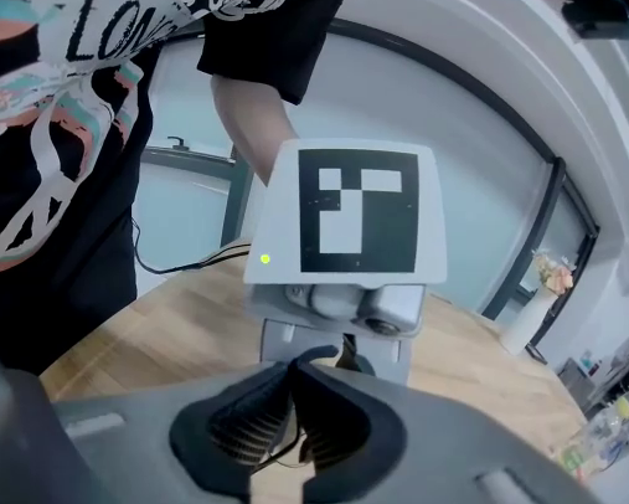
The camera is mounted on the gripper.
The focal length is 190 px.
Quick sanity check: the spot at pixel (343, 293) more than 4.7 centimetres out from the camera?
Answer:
yes
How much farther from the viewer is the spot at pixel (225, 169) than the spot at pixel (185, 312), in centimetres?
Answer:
about 65.4 centimetres
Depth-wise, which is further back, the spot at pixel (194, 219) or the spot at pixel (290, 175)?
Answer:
the spot at pixel (194, 219)
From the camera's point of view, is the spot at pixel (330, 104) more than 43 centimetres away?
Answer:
yes
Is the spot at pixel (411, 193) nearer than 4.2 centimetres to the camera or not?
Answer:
no
